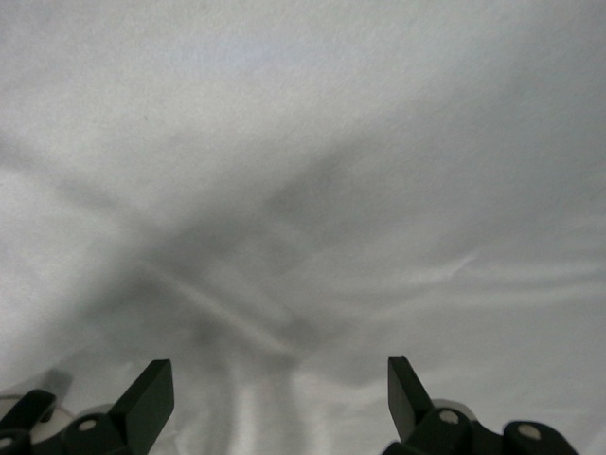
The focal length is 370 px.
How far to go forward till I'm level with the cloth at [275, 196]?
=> Something like 4.0 centimetres.
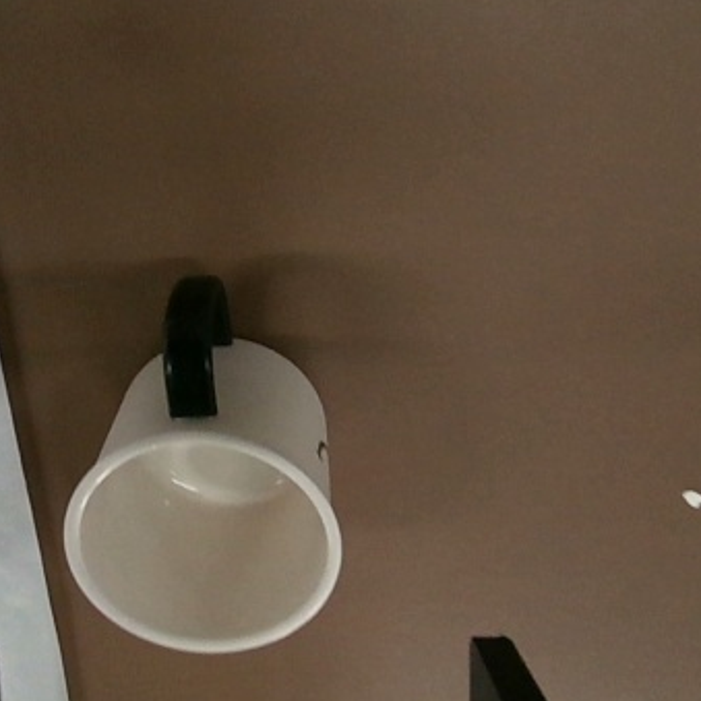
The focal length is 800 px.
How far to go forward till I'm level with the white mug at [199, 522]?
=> Something like 20.3 centimetres.
